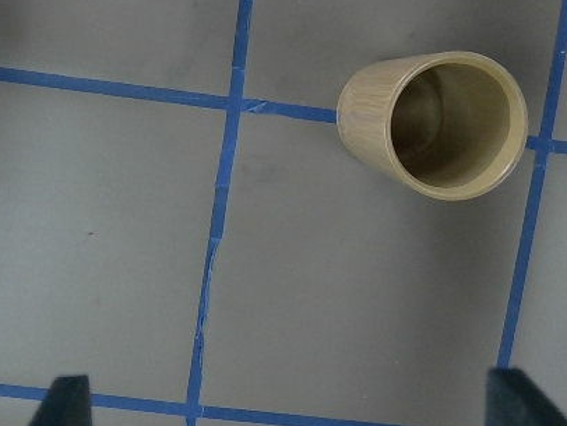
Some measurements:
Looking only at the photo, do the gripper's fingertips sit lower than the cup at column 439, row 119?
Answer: Yes.
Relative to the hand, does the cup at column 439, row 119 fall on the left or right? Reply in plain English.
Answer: Pretty sure it's right.
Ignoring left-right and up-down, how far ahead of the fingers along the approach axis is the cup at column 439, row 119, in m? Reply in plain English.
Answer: That'd be 0.316 m.
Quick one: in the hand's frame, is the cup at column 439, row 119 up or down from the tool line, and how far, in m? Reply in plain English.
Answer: You'd move 0.046 m up.
